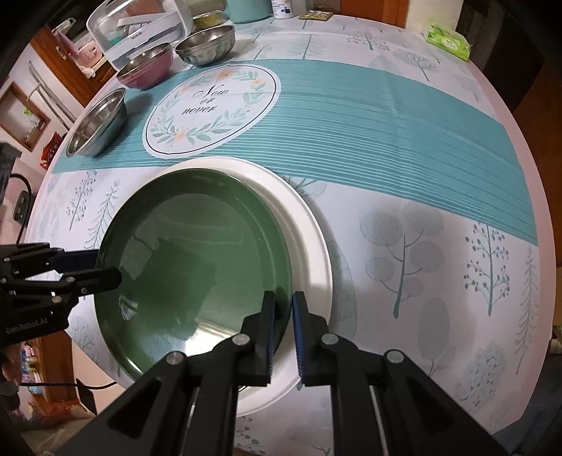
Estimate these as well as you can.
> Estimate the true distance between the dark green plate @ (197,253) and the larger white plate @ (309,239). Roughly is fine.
86 millimeters
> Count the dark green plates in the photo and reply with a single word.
One
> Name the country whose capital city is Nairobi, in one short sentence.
Nairobi is the capital of Kenya.
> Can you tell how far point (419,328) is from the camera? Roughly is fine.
136 millimeters
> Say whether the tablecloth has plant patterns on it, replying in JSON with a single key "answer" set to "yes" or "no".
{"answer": "yes"}
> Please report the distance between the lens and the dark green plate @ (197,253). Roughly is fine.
158 millimeters
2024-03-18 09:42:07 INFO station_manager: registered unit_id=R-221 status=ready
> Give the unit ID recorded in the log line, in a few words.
Unit ID R-221
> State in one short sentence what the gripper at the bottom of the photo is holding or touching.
The gripper is holding the rim of a dark green plate.
